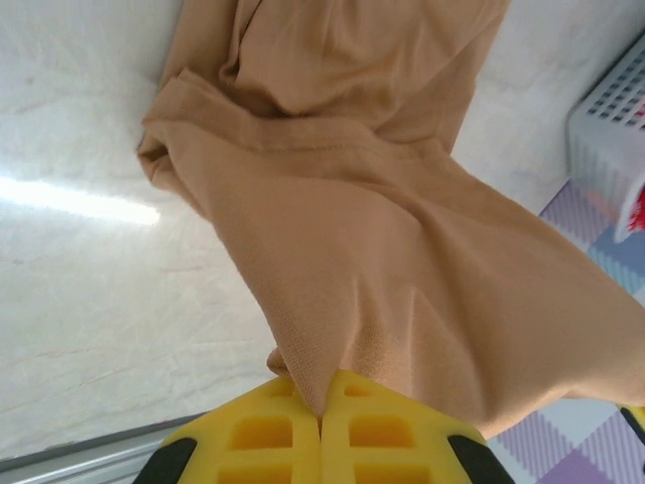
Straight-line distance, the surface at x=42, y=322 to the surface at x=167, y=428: 185 mm.
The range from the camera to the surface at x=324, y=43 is 178 mm.
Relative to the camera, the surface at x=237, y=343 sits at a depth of 323 mm.
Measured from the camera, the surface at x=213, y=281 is 259 mm away.
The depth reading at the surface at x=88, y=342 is 228 mm.
